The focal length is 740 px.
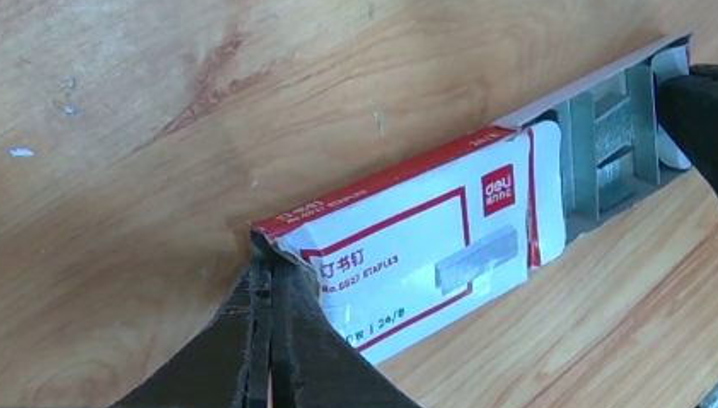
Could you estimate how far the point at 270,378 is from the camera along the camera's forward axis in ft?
0.29

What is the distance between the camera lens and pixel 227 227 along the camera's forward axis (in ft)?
0.47

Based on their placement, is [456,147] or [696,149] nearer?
[456,147]

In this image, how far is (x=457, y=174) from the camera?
16.1cm

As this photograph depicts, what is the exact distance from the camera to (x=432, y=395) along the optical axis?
0.20 m

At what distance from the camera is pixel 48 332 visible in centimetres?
12.8

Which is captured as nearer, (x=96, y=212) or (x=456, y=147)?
(x=96, y=212)

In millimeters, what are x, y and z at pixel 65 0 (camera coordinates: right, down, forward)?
(-48, -33, 114)

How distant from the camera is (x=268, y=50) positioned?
0.14 m

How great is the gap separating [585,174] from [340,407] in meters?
0.13

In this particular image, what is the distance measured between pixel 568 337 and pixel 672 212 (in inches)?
2.05

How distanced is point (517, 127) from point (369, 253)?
4.9cm

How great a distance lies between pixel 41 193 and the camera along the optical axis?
0.12 metres

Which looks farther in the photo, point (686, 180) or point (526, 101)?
point (686, 180)

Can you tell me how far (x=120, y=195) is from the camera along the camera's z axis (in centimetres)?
12.9

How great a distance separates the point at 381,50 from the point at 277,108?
2.7 cm

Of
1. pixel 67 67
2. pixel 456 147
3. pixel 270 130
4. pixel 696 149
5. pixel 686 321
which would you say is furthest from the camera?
pixel 686 321

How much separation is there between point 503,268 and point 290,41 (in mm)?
74

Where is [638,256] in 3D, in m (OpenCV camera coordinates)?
(0.084, 0.016, 0.233)

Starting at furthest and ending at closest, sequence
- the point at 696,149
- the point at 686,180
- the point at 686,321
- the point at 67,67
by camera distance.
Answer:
the point at 686,321 > the point at 686,180 > the point at 696,149 > the point at 67,67

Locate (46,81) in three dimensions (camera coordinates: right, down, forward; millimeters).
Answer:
(-52, -20, 116)

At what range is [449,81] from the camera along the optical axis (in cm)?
16.8

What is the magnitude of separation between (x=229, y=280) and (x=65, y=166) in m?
0.04
